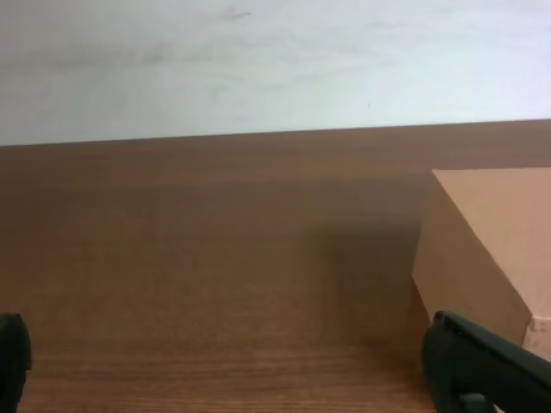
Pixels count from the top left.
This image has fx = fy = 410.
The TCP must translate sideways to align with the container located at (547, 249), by 16.3 cm right.
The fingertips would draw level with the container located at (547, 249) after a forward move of 10.3 cm.
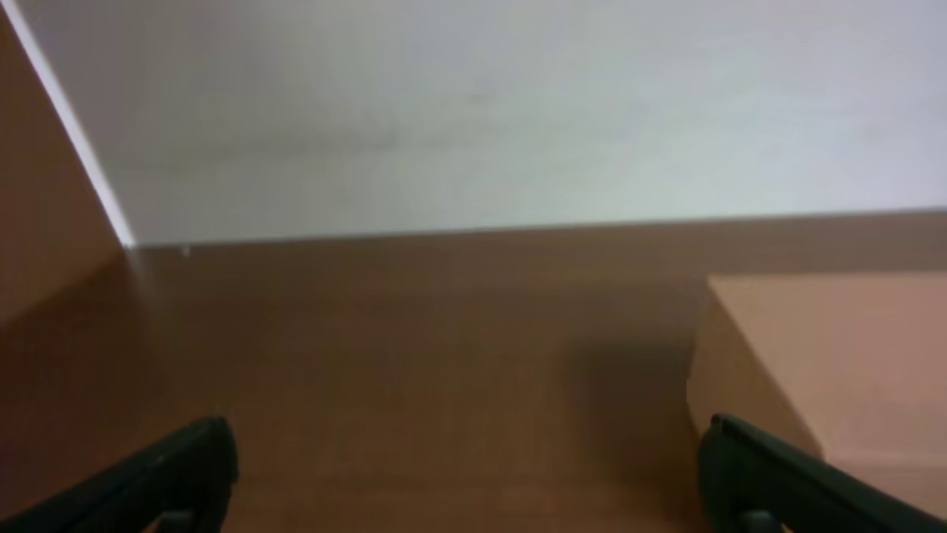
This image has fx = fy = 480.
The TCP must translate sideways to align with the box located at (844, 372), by 16.6 cm right.
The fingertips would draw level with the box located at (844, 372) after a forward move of 10.1 cm.
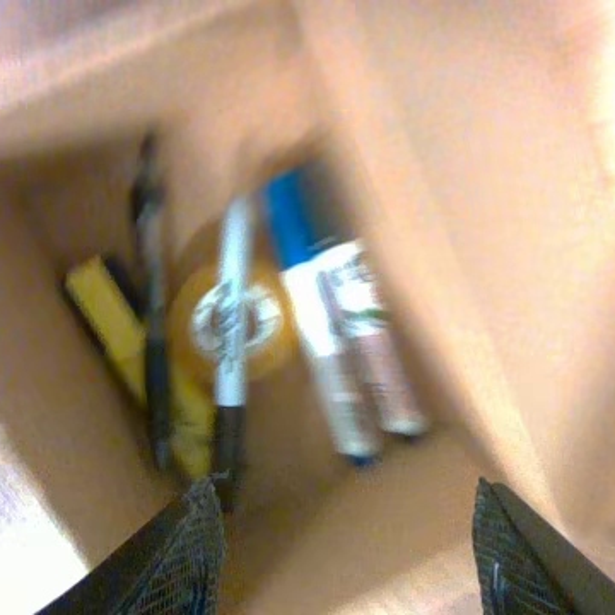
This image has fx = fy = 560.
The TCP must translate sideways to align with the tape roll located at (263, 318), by 3.9 cm left.
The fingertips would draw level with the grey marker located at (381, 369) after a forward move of 16.1 cm.
